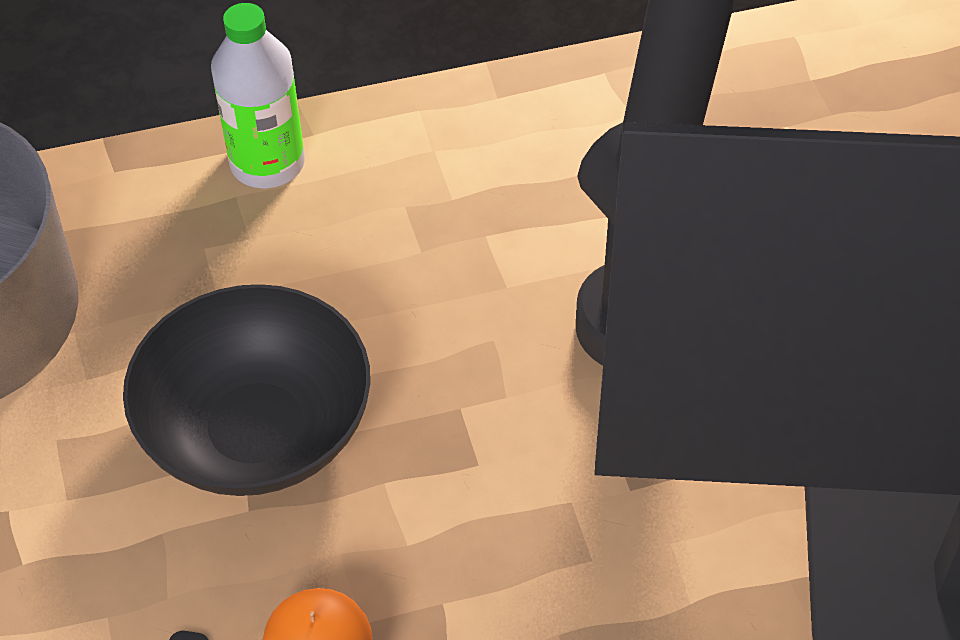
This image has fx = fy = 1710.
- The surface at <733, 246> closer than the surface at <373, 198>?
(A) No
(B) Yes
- (B)
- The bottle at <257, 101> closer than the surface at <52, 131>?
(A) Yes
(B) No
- (A)
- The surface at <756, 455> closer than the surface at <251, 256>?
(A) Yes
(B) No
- (A)
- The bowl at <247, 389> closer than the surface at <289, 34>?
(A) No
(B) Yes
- (B)
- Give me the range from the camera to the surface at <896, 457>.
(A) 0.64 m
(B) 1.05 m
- (B)
